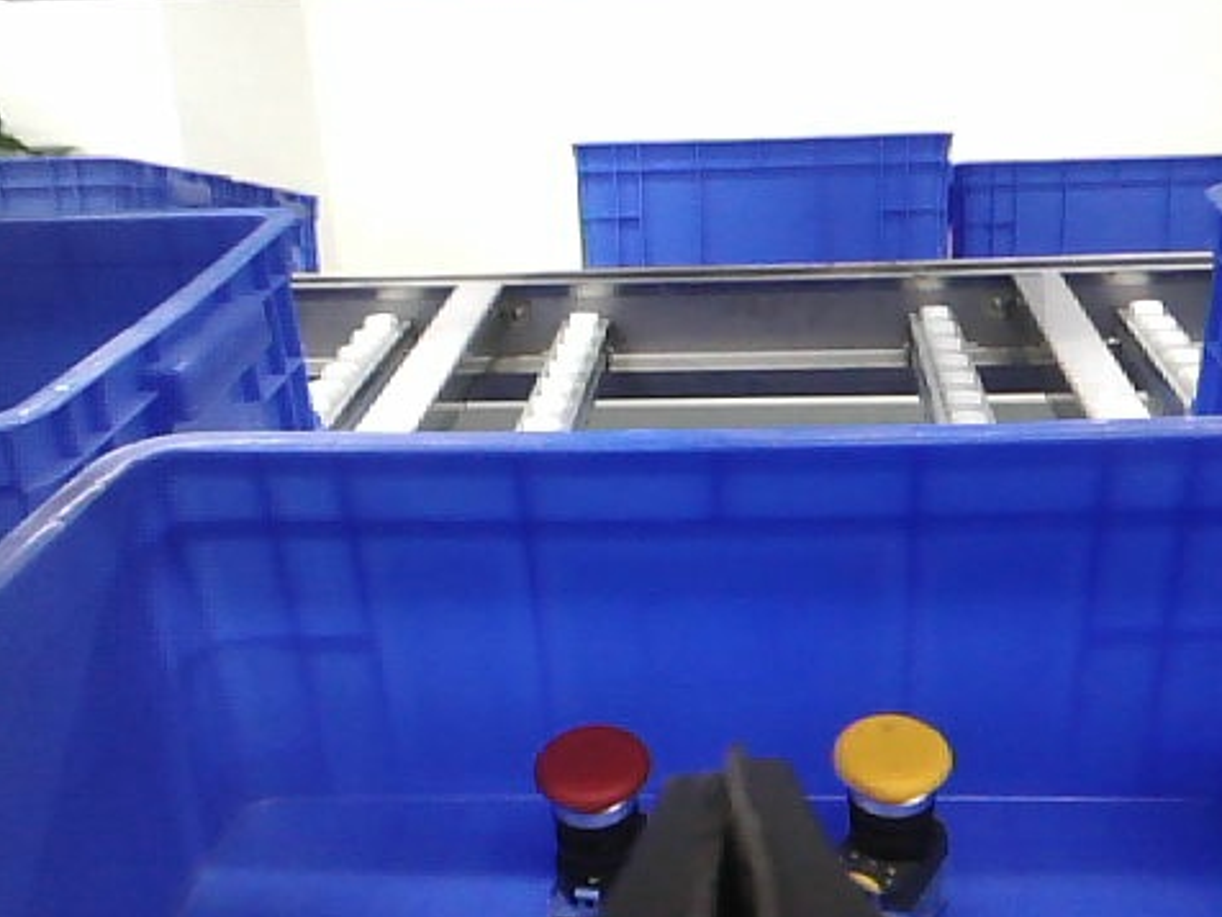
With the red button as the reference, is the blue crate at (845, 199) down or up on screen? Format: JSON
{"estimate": "up"}
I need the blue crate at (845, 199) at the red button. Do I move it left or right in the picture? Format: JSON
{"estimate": "left"}
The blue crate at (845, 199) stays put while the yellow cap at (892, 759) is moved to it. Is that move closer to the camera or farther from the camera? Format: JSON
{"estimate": "farther"}
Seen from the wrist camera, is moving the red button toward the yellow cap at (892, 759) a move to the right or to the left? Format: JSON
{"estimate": "right"}
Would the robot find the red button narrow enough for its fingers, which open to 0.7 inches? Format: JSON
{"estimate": false}
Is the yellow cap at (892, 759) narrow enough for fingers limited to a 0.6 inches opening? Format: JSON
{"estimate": false}
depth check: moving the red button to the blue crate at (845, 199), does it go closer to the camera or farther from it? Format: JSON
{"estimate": "farther"}
